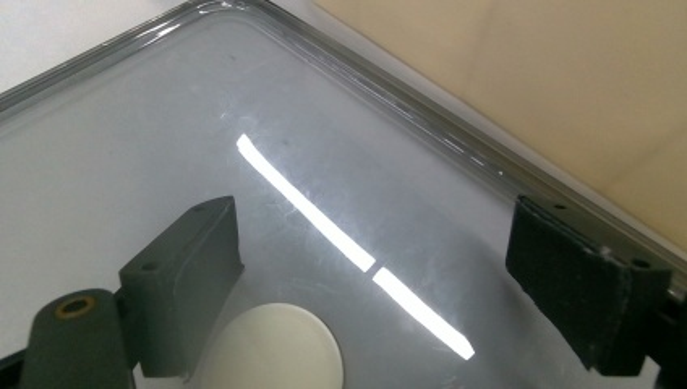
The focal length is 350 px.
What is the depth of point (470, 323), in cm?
9.8
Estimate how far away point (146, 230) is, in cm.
11.3
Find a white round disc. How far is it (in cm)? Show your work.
Pixel: (277, 349)
Edges: (216, 346), (336, 346)
Size in the image = 336 - 216 = 120 px
Real size ≈ 3.3 cm
Distance = focal length * real size / size in the image = 350 * 3.3 / 120 = 9.6 cm
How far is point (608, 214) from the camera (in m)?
0.112
